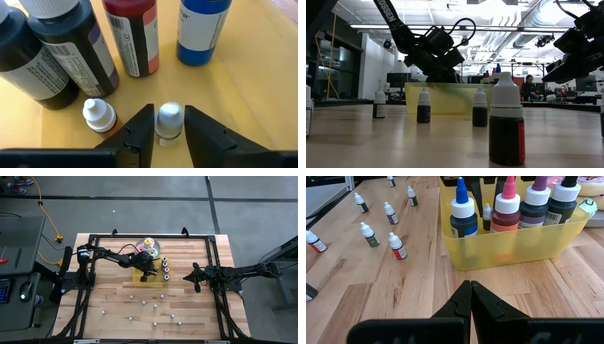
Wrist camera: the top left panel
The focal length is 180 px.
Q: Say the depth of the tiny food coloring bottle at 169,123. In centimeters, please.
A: Approximately 9.7 centimeters.
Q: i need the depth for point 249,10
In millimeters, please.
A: About 201 millimeters from the camera.
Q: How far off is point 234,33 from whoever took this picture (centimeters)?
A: Roughly 18.5 centimeters from the viewpoint.
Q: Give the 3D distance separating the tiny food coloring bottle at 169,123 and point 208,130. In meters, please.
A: Somewhere around 0.028 meters.
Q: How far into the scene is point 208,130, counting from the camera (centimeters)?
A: It's 7.2 centimeters away.
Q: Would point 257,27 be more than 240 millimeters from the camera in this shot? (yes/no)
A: no
